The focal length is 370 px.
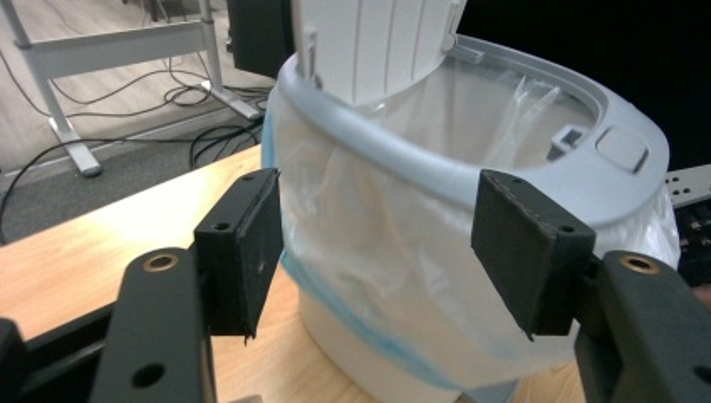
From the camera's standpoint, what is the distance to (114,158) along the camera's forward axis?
1504 mm

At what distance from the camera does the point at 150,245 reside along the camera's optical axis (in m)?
0.415

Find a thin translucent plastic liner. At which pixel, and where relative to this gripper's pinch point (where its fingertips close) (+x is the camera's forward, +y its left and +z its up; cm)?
(394, 252), offset (6.3, -1.4, -2.8)

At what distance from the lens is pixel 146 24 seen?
2.658m

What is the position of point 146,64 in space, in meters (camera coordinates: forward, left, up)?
(2.186, 1.264, 0.829)

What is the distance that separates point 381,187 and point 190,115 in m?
1.910

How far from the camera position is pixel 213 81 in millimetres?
1962

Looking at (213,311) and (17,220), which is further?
(17,220)

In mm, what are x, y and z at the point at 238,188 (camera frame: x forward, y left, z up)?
(96, 31, 3)

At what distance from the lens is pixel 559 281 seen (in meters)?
0.078

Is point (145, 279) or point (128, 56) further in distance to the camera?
point (128, 56)

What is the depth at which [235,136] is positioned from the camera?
5.623ft

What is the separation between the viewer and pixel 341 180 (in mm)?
175

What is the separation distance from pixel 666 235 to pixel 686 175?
22.8cm

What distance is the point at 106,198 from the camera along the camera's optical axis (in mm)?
1325

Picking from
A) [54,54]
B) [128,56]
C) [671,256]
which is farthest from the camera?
[128,56]

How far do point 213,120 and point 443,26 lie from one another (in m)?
1.739

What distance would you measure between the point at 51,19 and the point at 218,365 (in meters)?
3.292
